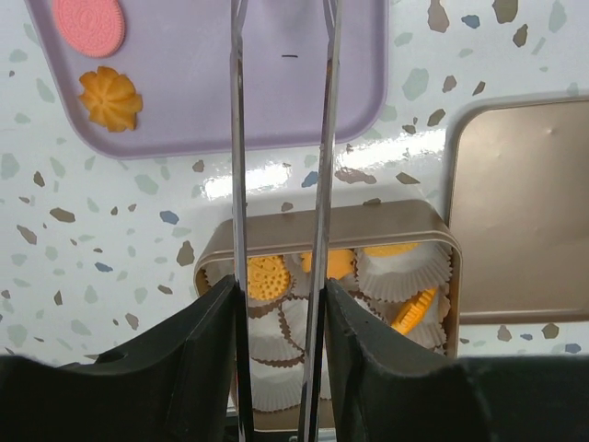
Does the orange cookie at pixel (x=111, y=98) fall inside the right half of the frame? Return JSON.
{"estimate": "no"}
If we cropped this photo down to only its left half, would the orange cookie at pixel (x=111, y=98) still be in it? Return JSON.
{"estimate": "yes"}
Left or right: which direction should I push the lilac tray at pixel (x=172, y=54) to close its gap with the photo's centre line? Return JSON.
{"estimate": "right"}
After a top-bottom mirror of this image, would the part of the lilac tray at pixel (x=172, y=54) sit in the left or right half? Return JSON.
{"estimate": "left"}
